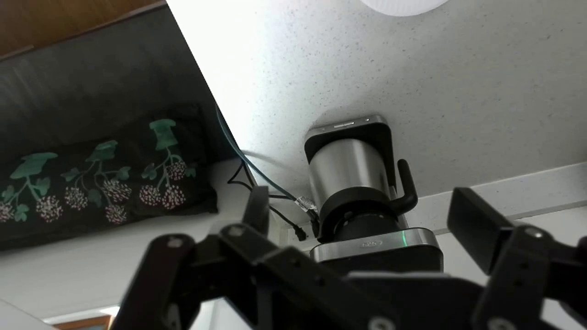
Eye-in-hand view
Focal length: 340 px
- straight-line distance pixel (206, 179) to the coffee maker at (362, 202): 68.3cm
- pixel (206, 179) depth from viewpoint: 108.6cm
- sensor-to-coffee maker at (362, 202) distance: 53.0cm
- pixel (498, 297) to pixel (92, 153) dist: 125.3cm
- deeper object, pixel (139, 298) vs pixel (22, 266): pixel (22, 266)
